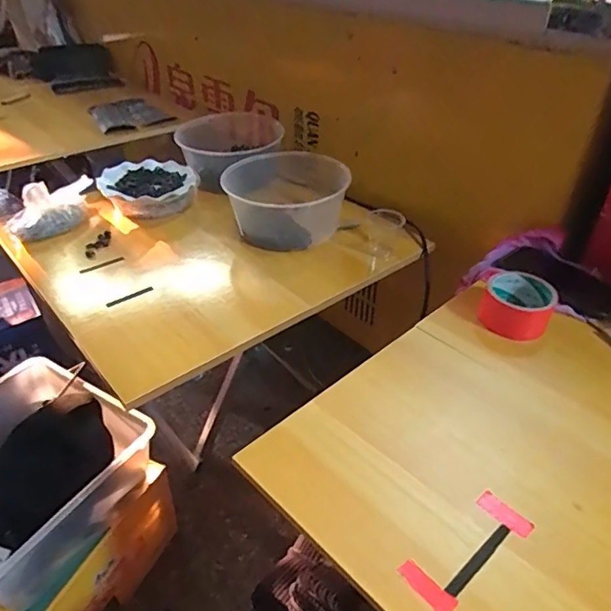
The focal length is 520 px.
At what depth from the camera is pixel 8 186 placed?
6.382 feet

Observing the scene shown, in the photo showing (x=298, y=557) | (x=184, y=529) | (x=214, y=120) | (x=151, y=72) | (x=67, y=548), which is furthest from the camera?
(x=151, y=72)

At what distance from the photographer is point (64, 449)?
806 mm

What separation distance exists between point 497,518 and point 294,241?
0.595 metres

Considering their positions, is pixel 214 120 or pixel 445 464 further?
pixel 214 120

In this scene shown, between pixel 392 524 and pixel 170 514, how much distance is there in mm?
622

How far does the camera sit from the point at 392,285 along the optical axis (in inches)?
49.24

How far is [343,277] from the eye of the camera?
0.941 meters

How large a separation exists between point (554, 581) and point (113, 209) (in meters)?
1.012

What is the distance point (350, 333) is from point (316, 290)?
1.272 feet

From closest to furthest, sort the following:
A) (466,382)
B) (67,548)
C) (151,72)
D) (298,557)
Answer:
1. (466,382)
2. (67,548)
3. (298,557)
4. (151,72)

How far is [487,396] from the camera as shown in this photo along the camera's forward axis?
0.585 metres

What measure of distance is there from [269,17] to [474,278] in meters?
0.964

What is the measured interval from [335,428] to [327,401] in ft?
0.116

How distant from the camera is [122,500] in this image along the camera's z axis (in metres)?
0.841

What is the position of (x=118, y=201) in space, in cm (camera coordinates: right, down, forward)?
(-36.7, -20.3, 101.8)

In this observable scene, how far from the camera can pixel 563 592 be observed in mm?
415

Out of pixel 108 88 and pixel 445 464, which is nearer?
pixel 445 464

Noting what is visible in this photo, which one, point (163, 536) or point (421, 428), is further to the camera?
point (163, 536)

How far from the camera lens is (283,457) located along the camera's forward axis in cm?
52.0

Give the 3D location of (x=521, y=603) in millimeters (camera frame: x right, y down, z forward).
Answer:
(172, 238, 409)

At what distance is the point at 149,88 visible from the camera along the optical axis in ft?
5.536

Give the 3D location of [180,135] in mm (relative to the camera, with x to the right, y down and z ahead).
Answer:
(-311, -425, 1297)
